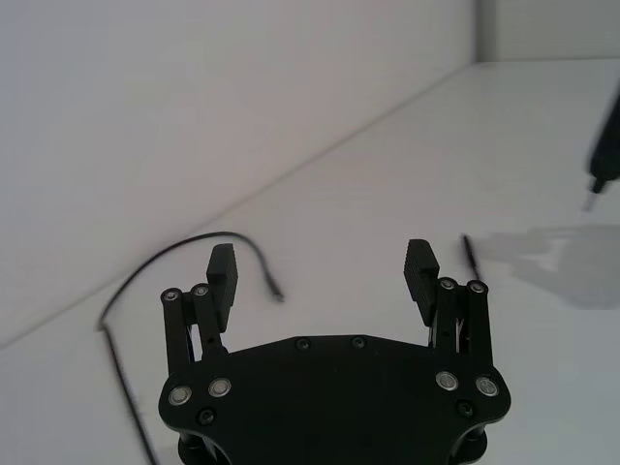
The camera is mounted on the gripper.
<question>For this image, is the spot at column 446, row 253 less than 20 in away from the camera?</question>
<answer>Yes</answer>
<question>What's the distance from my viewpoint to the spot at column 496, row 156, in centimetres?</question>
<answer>45.2 cm</answer>
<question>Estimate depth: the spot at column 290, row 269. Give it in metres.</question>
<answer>0.397 m</answer>
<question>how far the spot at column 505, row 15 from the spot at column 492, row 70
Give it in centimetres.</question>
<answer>9.7 cm</answer>
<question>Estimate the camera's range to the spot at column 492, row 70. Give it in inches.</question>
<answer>29.1 in</answer>
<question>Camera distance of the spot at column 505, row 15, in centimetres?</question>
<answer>71.0 cm</answer>
